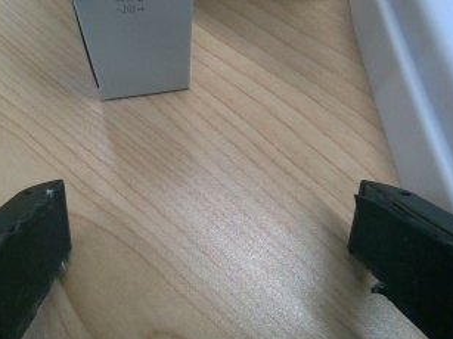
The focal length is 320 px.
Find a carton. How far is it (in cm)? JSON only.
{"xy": [137, 44], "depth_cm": 11.0}
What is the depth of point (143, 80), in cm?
12.2
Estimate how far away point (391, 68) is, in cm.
11.9
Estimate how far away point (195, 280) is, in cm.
9.5
